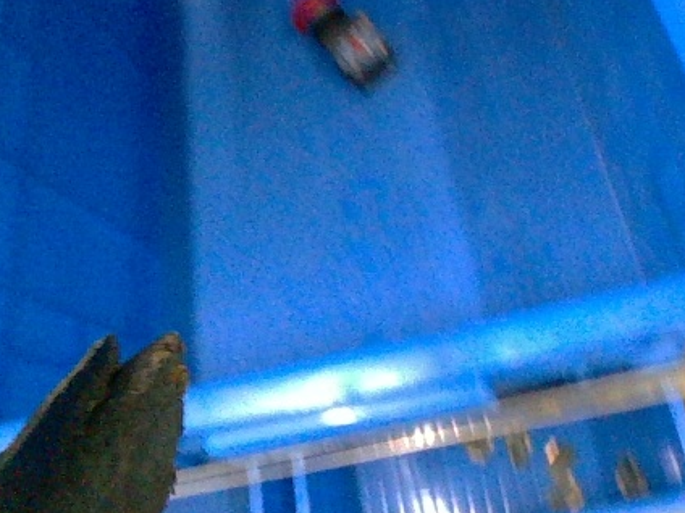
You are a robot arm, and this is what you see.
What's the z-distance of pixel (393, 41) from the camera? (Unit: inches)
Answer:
18.5 inches
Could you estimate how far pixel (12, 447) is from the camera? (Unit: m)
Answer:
0.077 metres
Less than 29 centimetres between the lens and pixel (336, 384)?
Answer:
yes
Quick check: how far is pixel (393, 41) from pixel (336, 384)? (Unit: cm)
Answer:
32.2 centimetres
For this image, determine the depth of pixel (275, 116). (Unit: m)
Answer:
0.474 metres
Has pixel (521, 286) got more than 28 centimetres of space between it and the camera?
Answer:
yes
